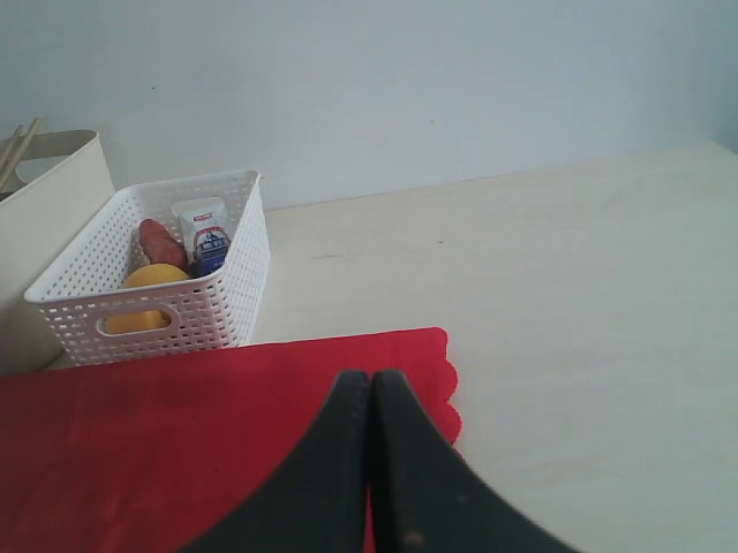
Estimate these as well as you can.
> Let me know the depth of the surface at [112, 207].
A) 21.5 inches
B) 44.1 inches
A)
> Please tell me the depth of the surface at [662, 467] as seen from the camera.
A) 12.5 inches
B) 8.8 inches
A)
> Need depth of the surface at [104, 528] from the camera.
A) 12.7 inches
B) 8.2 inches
A)
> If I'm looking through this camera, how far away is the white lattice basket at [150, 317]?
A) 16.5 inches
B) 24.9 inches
A)
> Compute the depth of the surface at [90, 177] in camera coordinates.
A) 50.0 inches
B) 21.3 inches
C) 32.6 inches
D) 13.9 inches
B)
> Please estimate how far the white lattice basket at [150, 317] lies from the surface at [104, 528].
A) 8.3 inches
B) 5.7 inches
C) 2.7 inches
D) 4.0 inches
B)
